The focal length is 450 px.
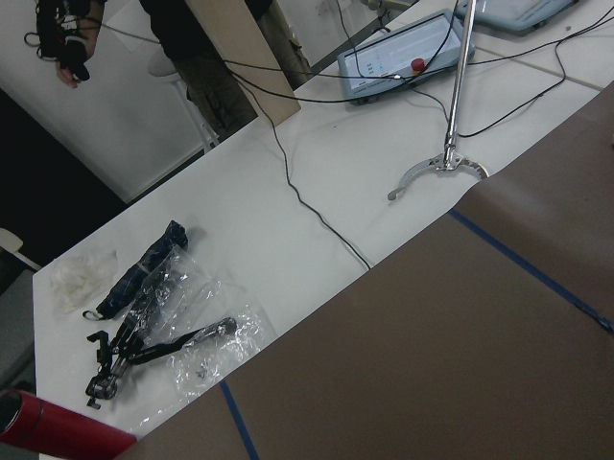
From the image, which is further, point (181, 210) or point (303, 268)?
point (181, 210)

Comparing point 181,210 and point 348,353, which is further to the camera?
point 181,210

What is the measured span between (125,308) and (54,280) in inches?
9.68

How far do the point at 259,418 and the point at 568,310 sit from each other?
377 millimetres

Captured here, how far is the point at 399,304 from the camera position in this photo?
0.57 metres

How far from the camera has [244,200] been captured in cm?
97.9

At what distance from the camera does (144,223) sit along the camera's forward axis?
3.533ft

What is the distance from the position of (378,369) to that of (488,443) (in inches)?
5.43

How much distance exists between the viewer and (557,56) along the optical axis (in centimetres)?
87.1

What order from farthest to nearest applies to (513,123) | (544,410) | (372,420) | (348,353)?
(513,123)
(348,353)
(372,420)
(544,410)

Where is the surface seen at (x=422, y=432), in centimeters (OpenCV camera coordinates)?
(12.1, 21.1, 46.8)

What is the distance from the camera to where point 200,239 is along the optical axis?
0.96 metres

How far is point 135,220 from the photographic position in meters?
1.10

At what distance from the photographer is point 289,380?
0.56 meters

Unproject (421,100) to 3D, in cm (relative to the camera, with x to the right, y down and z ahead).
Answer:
(24.3, -28.2, 94.9)

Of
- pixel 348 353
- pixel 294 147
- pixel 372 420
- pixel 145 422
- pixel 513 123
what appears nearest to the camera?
pixel 372 420

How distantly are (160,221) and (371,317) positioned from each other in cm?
66.0

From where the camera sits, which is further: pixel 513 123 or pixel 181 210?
pixel 181 210

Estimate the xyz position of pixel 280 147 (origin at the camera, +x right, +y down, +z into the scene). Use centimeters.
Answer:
(-6.3, -20.1, 104.7)

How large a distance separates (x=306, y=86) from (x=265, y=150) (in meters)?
0.23

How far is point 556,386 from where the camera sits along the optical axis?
1.460 feet

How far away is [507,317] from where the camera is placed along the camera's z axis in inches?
19.88

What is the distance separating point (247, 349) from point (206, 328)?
0.09m
